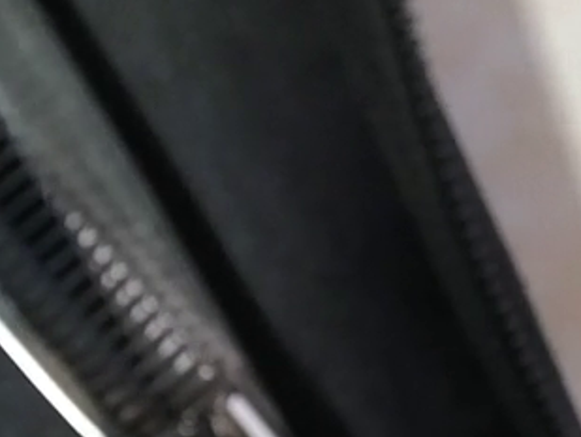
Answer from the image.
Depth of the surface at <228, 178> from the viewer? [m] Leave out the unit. 0.084
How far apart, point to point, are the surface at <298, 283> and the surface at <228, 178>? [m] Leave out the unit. 0.011
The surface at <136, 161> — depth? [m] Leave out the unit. 0.082
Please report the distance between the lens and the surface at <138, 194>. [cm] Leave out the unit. 8.1
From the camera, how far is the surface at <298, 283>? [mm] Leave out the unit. 86
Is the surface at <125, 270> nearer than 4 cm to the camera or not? nope
